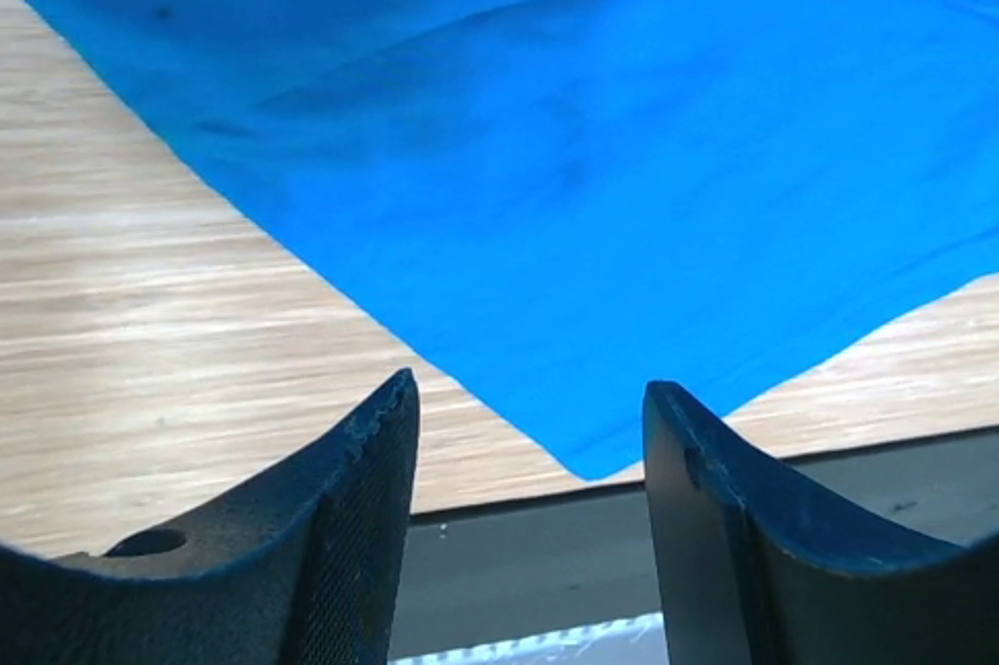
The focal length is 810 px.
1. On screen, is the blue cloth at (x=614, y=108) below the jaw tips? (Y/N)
N
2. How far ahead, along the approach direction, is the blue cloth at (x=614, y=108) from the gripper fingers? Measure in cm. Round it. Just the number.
6
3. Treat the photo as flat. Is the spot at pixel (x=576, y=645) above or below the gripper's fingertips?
below
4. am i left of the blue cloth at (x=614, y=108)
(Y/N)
Y
